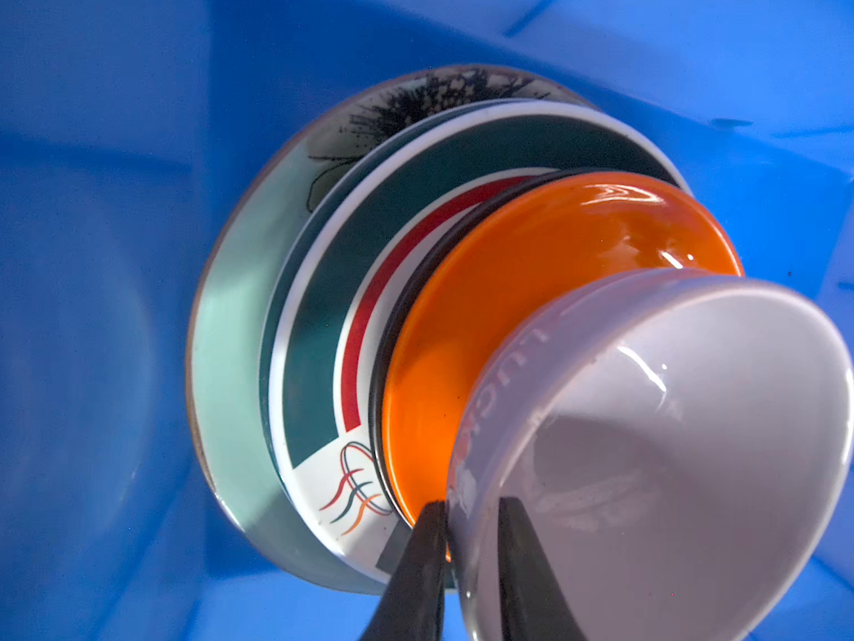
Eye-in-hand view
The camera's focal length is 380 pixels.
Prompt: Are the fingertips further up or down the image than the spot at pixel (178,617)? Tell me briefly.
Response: The fingertips are further up in the image.

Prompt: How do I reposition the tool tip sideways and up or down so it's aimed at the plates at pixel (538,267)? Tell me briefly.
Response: That's 0.9 inches to the right and 1.9 inches up.

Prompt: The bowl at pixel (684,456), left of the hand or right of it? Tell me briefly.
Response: Right, no doubt.

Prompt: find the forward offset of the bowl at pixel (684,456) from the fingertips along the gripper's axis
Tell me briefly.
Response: 1.5 inches or so.

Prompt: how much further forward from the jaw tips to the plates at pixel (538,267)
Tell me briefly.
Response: Approx. 1.9 inches.

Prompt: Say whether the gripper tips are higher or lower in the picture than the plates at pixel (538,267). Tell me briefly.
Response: In the picture, the gripper tips appear lower than the plates at pixel (538,267).

